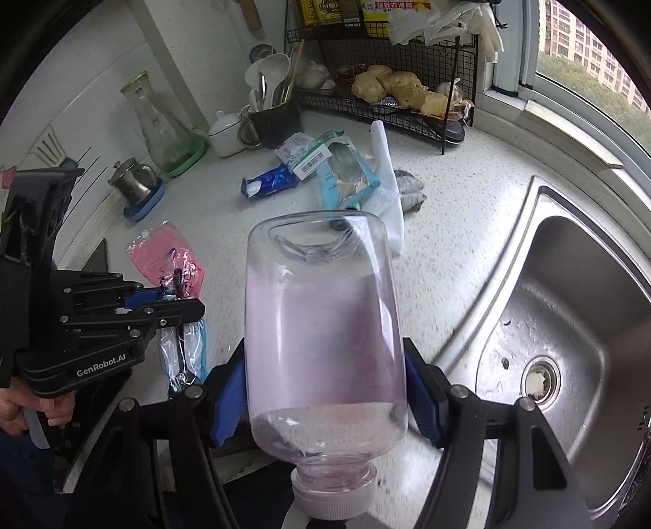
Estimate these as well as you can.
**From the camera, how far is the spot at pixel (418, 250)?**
27.4 cm

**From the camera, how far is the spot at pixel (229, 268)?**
31.8 cm

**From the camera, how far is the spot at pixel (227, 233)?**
35.3 cm

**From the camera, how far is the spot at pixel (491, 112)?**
33.6 cm

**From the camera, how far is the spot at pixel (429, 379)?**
8.1 cm

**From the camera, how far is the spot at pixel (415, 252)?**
27.4 cm

